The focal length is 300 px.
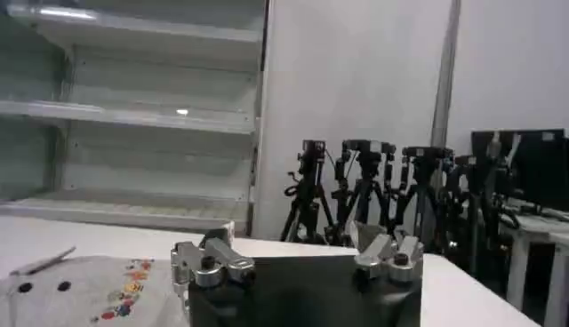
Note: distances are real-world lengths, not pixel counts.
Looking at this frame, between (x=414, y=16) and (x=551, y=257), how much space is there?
1425mm

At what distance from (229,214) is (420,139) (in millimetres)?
1249

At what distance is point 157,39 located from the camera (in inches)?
46.94

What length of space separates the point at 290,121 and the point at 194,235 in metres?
1.052

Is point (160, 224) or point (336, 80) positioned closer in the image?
point (160, 224)

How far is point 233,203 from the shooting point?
140.0 cm

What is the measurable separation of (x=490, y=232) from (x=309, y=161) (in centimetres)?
83.6

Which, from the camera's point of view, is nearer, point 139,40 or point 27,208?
point 27,208

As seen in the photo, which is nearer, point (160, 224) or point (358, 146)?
point (160, 224)

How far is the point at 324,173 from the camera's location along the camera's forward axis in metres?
1.658

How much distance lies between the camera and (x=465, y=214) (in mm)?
1382

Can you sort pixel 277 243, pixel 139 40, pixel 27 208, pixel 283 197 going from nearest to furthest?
pixel 277 243 < pixel 27 208 < pixel 139 40 < pixel 283 197

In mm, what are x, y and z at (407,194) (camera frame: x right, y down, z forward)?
(568, 119, 1396)

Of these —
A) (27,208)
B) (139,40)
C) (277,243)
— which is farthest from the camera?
(139,40)

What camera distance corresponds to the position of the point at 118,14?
1.424 m

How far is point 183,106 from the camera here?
1451mm

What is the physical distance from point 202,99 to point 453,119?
1.481 m

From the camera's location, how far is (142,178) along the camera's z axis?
142.5cm

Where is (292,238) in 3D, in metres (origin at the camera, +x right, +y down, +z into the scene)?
(0.020, 0.287, 1.220)

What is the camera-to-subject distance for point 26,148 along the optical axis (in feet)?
3.948

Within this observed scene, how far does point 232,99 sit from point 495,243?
1.358 metres

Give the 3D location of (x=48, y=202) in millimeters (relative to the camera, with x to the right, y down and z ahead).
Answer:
(-942, 130, 1144)

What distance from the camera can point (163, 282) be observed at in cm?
46.5
